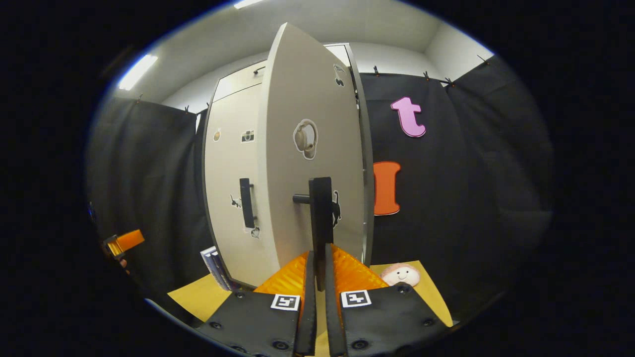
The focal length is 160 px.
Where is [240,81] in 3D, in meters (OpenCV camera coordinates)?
(-0.144, -0.213, 0.211)

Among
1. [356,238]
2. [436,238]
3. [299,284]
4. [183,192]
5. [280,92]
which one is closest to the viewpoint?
[299,284]

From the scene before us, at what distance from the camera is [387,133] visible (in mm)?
395

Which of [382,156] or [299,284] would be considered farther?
[382,156]

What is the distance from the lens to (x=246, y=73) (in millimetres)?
209

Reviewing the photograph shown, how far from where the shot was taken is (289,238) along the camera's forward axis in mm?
114

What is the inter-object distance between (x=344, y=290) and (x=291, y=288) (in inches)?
1.17

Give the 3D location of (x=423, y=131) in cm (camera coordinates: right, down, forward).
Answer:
(30.0, -16.5, 36.3)

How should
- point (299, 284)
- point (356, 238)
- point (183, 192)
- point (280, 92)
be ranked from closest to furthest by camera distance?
1. point (299, 284)
2. point (280, 92)
3. point (356, 238)
4. point (183, 192)

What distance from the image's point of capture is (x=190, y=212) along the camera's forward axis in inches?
31.84

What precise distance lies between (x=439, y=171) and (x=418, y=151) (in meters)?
0.09

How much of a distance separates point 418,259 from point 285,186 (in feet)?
1.70

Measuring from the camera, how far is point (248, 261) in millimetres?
207

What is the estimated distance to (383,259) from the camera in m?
0.41

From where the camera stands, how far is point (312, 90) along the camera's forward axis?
131mm

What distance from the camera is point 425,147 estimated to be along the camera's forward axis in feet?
1.21

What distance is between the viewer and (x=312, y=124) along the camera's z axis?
0.440 ft

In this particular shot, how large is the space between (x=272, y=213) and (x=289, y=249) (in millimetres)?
38

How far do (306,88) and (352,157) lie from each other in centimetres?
9.7

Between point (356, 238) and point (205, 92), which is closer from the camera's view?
point (356, 238)

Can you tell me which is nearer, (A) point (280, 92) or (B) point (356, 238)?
(A) point (280, 92)

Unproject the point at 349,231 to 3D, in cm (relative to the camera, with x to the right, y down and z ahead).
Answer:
(3.4, 6.2, 16.5)

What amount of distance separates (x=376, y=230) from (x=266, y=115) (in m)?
0.43
